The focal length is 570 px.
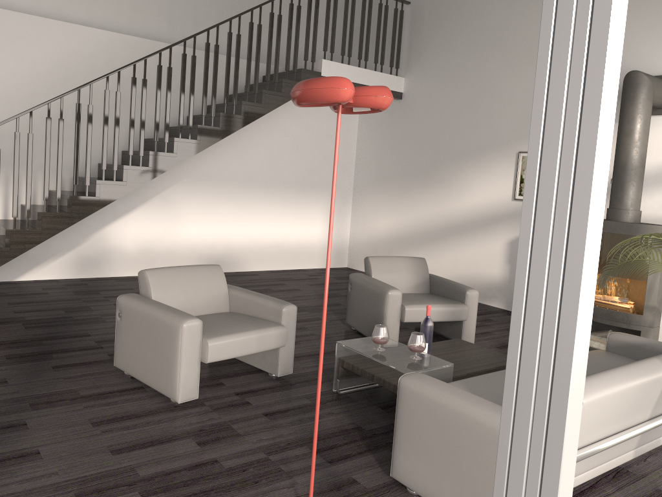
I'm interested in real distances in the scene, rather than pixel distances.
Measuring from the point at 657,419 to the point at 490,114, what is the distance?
16.8ft

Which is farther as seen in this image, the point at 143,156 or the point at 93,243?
the point at 93,243

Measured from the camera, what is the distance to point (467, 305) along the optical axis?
515cm

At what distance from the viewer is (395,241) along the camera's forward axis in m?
8.58

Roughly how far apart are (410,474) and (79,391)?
7.05 feet

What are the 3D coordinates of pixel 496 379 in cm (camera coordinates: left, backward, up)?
(-89, -308, -82)

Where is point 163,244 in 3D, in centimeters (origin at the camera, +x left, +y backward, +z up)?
(221, -759, -25)

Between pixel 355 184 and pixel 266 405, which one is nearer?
pixel 266 405

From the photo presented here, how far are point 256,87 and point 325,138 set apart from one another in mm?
2111

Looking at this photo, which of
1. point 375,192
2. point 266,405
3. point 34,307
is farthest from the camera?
point 375,192

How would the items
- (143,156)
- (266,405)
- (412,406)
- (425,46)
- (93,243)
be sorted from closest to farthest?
1. (412,406)
2. (266,405)
3. (143,156)
4. (93,243)
5. (425,46)

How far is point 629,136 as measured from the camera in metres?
5.21

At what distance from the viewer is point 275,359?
4004mm

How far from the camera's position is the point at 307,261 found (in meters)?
9.01

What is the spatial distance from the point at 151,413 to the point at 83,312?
248cm

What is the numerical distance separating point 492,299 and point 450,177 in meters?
1.73

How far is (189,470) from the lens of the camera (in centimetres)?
273

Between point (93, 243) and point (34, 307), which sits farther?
point (93, 243)

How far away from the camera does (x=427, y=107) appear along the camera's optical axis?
810 cm

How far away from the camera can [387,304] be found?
191 inches

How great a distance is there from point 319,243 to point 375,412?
18.5ft

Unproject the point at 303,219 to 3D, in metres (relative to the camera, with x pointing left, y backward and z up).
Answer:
(0.43, -8.88, 0.11)

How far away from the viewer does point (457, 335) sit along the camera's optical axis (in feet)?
17.2
